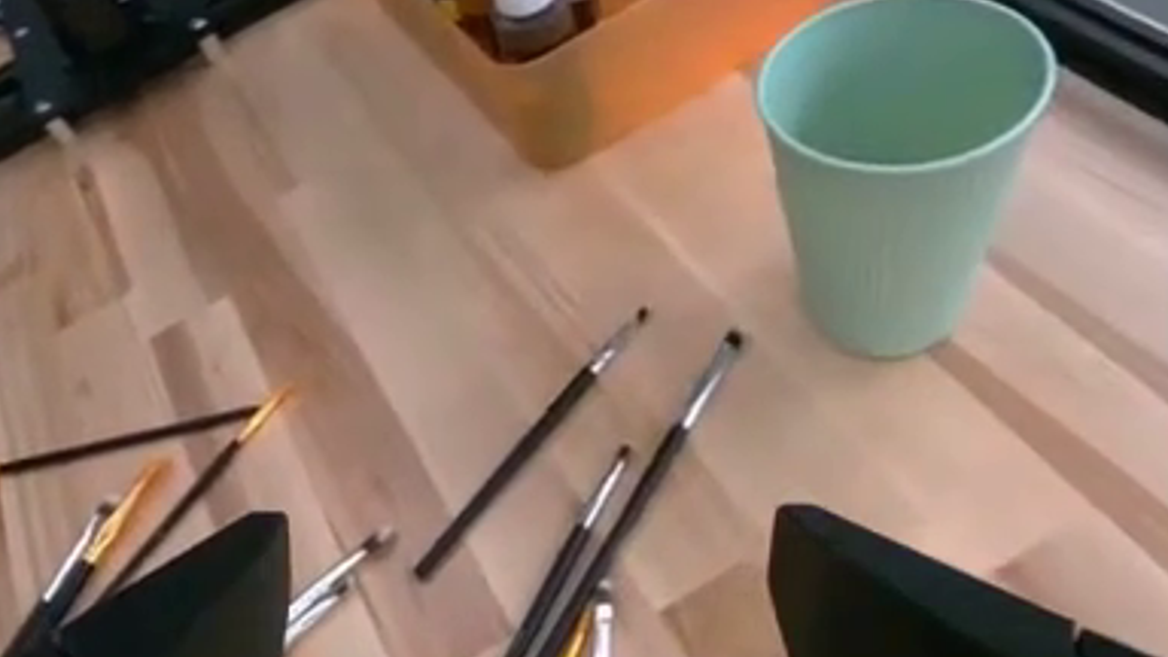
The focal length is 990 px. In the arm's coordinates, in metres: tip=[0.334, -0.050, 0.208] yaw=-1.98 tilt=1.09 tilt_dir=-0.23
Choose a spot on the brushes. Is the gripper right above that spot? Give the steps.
Brushes: pixel (545, 597)
Spot straight below the gripper: below the image
Gap right in the image: about -0.049 m
Gap up in the image: about 0.103 m
Image right, in the arm's axes = (cos(yaw), sin(yaw)) = (cos(-1.98), sin(-1.98)) = (-0.398, -0.917)
Image up, in the arm's axes = (-sin(yaw), cos(yaw)) = (0.917, -0.398)
Move = gap right * image right + gap up * image up = -0.049 * (-0.398, -0.917) + 0.103 * (0.917, -0.398) = (0.114, 0.004) m
New position = tip + move = (0.334, -0.050) + (0.114, 0.004) = (0.448, -0.046) m
Length of the move = sqrt(0.114^2 + 0.004^2) = 0.114 m
Lined up (within 0.02 m)? 0.114 >= 0.02, so no
